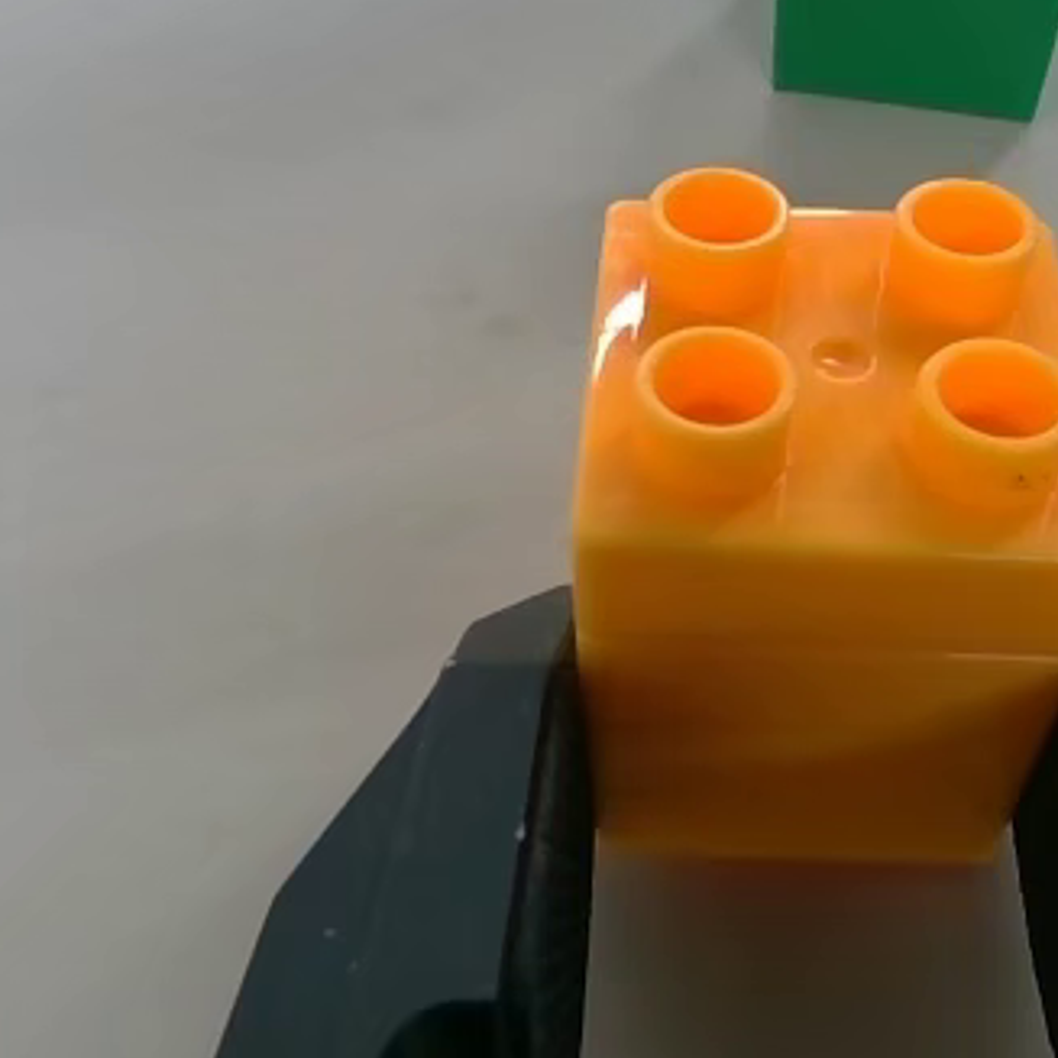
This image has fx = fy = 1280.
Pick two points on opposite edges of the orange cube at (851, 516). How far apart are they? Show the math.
True size ≈ 4.6 cm
Opposite edges: (842, 859), (859, 215)
Size in pixels = sqrt((859 - 842)^2 + (859 - 215)^2) = 644 px
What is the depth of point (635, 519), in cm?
7.5
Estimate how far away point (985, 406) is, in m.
0.08
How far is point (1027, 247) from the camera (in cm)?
8.2
